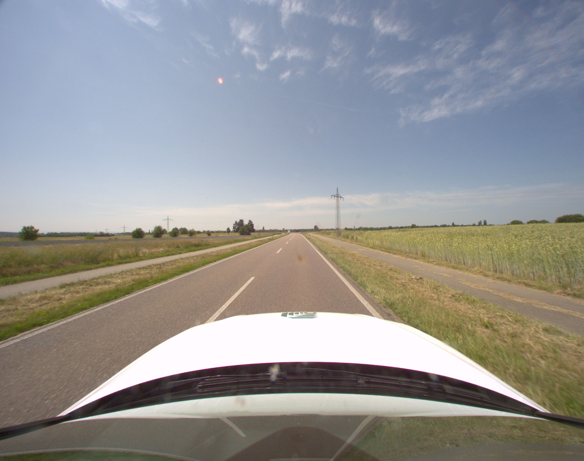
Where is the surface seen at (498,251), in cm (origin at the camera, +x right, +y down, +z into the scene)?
(861, 92, 930)

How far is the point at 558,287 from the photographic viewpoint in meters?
6.10

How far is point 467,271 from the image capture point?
9.16m

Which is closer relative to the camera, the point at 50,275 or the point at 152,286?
the point at 152,286

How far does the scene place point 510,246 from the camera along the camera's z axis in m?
8.94

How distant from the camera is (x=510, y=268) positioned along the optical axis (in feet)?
28.0

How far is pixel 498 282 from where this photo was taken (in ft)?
24.0

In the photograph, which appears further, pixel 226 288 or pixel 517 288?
pixel 517 288

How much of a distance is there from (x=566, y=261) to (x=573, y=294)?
206 centimetres

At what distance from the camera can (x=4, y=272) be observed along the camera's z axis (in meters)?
8.97

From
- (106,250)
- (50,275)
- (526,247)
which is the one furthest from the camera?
(106,250)

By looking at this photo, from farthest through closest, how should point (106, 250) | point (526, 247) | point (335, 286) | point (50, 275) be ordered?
point (106, 250), point (50, 275), point (526, 247), point (335, 286)

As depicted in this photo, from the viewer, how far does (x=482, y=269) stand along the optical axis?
9.37 meters

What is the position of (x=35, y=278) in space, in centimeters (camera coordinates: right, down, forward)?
(-1089, 203, 911)

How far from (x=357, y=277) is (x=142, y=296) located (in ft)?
19.4

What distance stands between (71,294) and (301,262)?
8.19 meters

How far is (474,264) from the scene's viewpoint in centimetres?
1012

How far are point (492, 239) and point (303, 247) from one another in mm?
12741

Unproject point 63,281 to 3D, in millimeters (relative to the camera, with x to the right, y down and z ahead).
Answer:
(-9021, 2005, 8491)

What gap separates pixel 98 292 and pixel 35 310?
3.68 ft

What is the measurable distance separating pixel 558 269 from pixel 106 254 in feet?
71.7

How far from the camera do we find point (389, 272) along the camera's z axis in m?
8.45

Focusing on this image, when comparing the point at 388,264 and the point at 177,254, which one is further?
the point at 177,254
